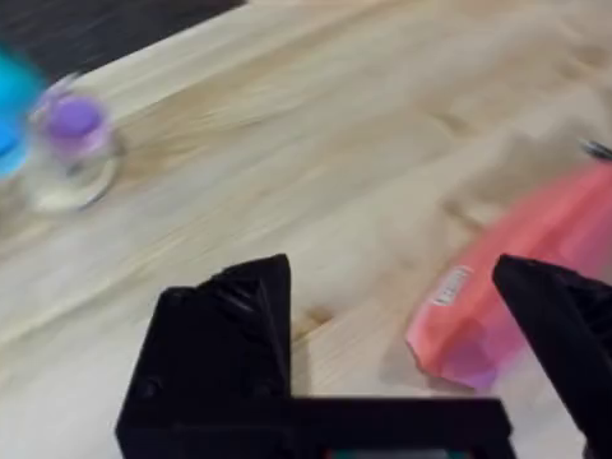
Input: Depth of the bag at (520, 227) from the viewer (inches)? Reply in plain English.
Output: Depth: 14.5 in.
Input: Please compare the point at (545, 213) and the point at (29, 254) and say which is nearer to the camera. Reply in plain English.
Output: That would be the point at (545, 213).
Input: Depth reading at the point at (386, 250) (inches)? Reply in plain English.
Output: Close to 17.3 in.
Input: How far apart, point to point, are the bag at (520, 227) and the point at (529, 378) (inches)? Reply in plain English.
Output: 5.0 in or so.
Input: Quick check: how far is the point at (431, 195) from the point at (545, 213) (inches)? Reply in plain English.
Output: 4.7 in or so.
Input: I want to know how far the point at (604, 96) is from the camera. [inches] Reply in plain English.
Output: Its depth is about 20.1 in.
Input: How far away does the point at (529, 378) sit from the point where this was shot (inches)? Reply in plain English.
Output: About 15.3 in from the camera.
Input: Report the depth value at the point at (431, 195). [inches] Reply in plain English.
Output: About 18.3 in.
